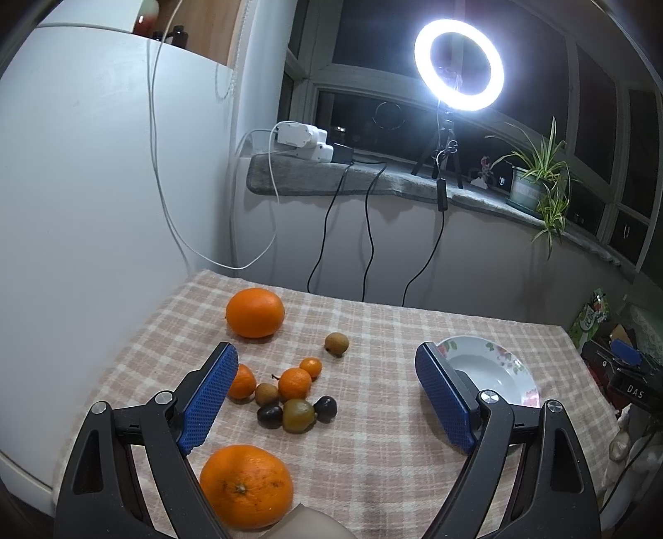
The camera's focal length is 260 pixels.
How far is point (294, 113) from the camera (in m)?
1.01
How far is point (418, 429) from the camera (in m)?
0.23
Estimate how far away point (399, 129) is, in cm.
108.8
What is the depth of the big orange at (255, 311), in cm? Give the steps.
True size ≈ 6.4 cm
Endpoints: (255, 287), (255, 338)
Size in pixels = 338 − 287 = 51 px
Distance from the camera = focal length × true size ÷ size in pixels = 260 × 6.4 ÷ 51 = 32.6 cm
